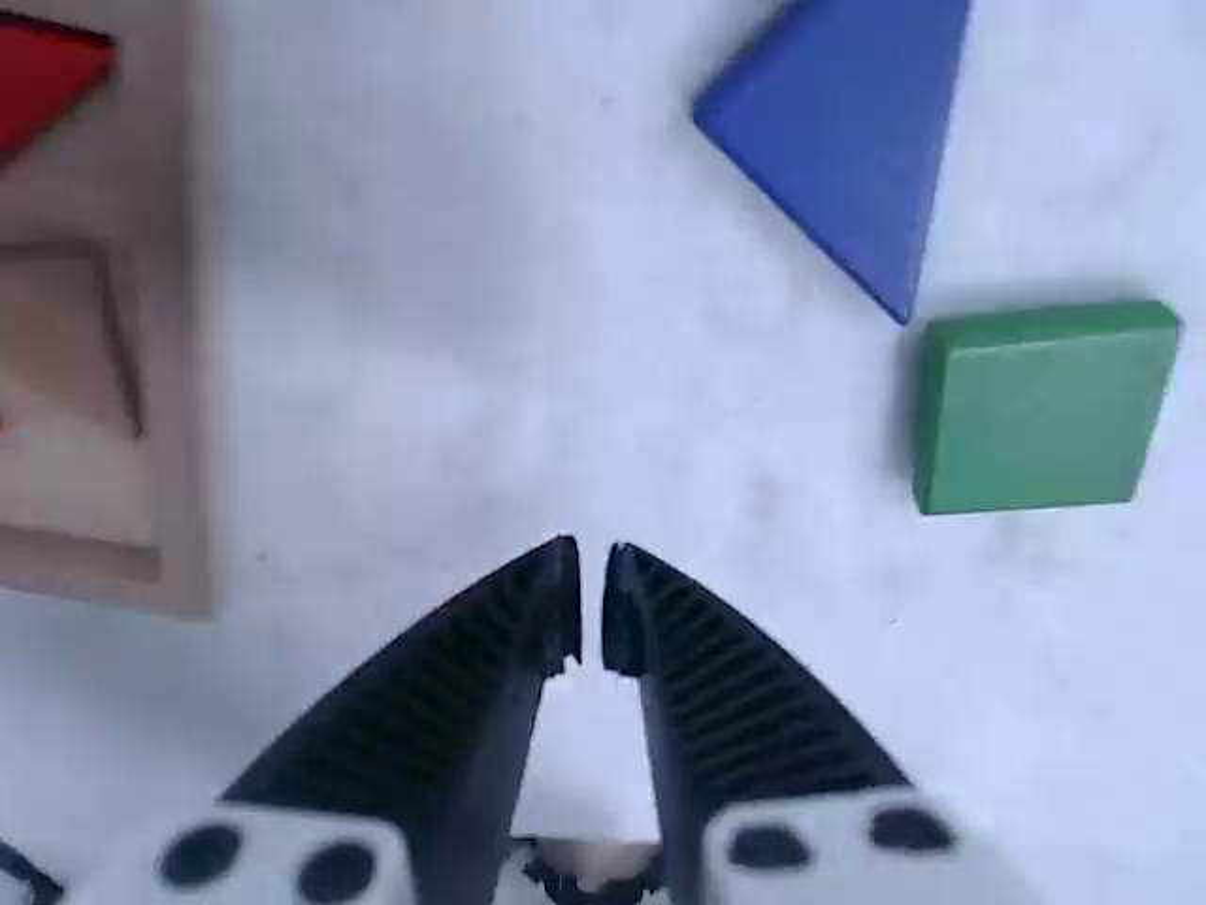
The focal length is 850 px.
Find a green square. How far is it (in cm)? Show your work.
Location: (1039, 406)
Endpoints: (1040, 306), (1051, 506)
Span in the image = sqrt((1051 - 1040)**2 + (506 - 306)**2) = 200 px
True span ~ 3.4 cm
Depth = focal length * true span / span in the image = 850 * 3.4 / 200 = 14.4 cm
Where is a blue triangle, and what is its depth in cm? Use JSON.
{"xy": [848, 123], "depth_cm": 11.2}
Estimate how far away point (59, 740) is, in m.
0.21
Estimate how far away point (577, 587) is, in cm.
12.4
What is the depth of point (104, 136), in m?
0.12
